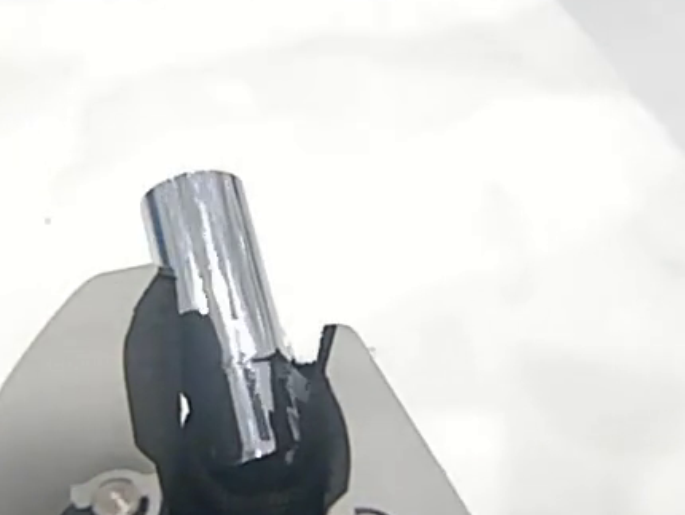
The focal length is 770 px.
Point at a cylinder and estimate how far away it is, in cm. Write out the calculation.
Pixel: (198, 219)
Endpoints: (183, 326), (272, 304)
Size in pixels = sqrt((272 - 183)^2 + (326 - 304)^2) = 92 px
Physical size ≈ 1.5 cm
Depth = focal length * physical size / size in pixels = 770 * 1.5 / 92 = 12.6 cm
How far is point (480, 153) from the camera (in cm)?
40.9
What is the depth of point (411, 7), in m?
0.511
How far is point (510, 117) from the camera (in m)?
0.432
